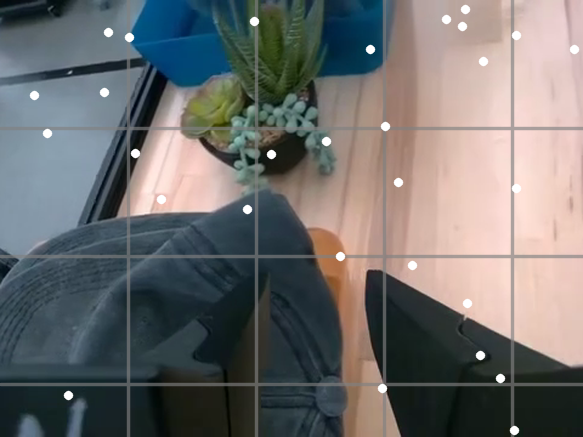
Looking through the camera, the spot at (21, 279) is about 22.2 cm away.
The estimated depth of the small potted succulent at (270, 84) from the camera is 27.2 cm.
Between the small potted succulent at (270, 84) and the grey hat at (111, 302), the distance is 17.8 cm.
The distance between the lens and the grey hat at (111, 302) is 16.5 cm.
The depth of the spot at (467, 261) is 26.8 cm.
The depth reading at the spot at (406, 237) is 28.7 cm.
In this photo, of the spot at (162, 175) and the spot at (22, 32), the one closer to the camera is the spot at (162, 175).
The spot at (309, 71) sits 27.9 cm from the camera.
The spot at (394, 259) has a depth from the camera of 28.3 cm.
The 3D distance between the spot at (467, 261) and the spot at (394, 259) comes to 4.8 cm.
